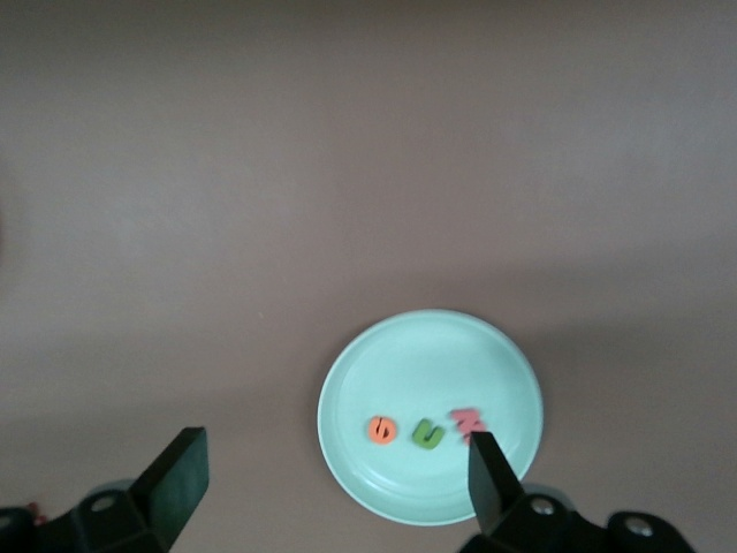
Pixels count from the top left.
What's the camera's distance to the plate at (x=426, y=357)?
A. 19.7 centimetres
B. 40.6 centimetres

B

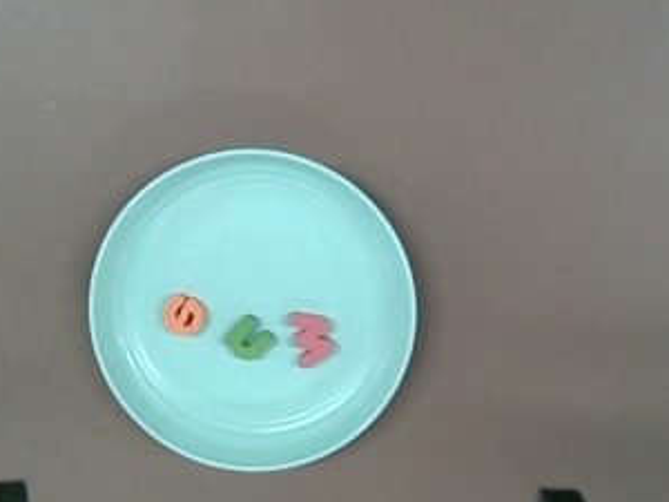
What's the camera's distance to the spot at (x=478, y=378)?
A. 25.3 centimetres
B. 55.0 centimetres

B

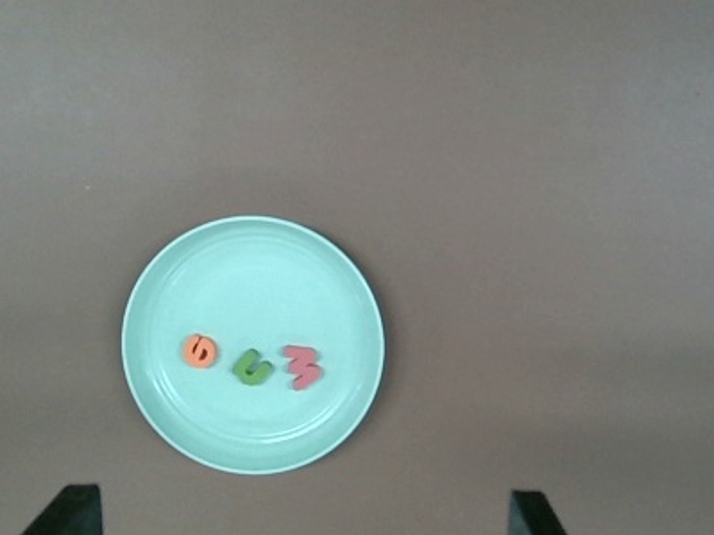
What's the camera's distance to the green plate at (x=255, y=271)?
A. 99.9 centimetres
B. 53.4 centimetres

B

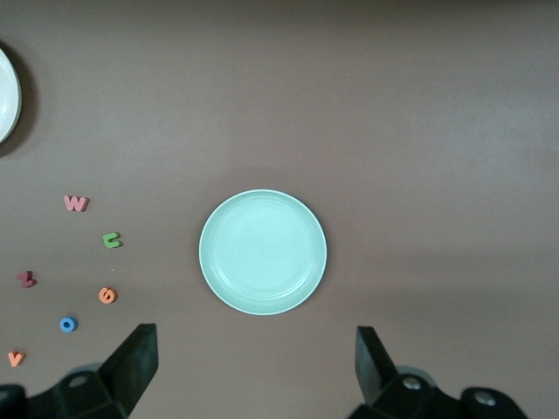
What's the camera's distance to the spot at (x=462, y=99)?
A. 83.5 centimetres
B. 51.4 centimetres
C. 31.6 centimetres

B

